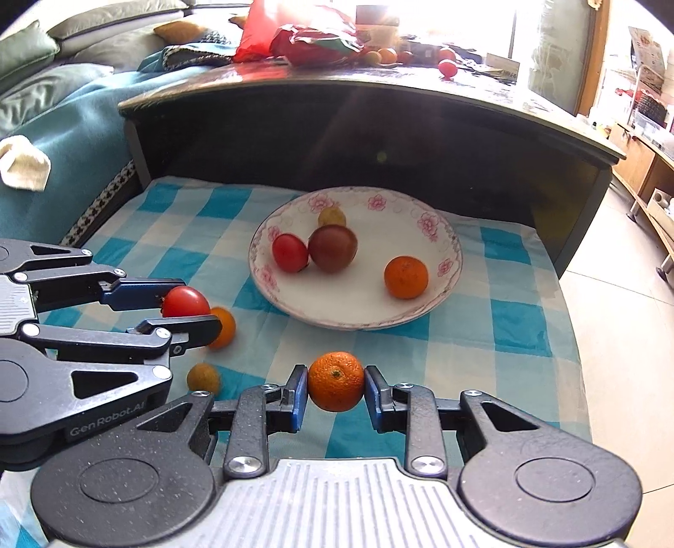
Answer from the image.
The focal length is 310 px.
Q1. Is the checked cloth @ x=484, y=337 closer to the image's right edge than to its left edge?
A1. yes

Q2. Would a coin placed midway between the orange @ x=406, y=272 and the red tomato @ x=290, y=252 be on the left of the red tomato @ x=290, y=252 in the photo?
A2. no

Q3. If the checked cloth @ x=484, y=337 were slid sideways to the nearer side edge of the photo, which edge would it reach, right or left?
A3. right

